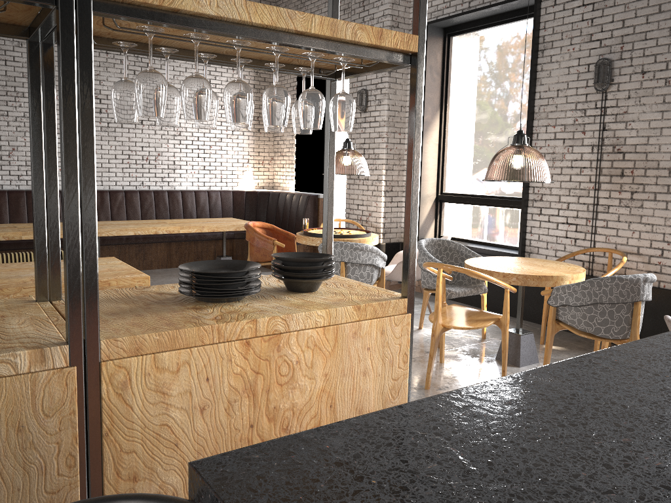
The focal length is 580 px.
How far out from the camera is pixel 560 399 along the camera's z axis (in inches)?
46.6

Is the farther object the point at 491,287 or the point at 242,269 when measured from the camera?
the point at 491,287

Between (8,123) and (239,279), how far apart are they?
7626 mm

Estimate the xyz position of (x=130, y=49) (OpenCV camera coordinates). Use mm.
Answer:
(-737, -685, 2092)

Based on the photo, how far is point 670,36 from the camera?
4848mm

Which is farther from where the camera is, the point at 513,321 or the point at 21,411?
the point at 513,321

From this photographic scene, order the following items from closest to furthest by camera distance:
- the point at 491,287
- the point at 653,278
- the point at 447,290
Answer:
the point at 653,278
the point at 447,290
the point at 491,287

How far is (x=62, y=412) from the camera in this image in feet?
5.19

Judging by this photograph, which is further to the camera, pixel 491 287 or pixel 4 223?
pixel 4 223

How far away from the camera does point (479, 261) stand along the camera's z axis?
4831mm

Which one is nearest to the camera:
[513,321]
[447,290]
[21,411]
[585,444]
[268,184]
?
[585,444]

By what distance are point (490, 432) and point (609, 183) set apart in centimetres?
497

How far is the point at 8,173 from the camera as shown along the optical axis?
8.22 meters

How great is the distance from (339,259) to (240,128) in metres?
2.93

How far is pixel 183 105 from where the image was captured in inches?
73.4

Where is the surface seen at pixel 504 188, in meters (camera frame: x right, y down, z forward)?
(1.95, -0.59, 6.69)

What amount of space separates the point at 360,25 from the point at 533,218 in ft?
14.9

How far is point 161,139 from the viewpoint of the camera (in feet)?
30.8

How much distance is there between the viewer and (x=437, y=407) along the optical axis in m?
1.12

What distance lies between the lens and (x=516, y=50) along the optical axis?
6478mm

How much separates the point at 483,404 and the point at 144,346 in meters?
1.01

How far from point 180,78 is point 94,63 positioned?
4.33 feet

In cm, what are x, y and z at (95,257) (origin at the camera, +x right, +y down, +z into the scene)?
(-66, 5, 159)
